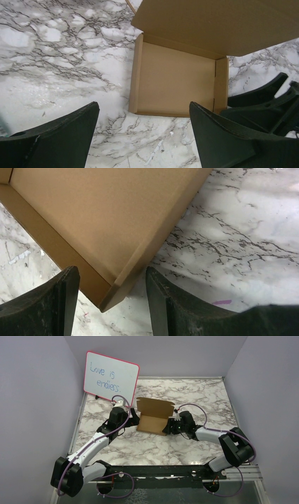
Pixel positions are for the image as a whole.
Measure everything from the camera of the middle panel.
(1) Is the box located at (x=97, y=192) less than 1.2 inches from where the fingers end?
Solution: nope
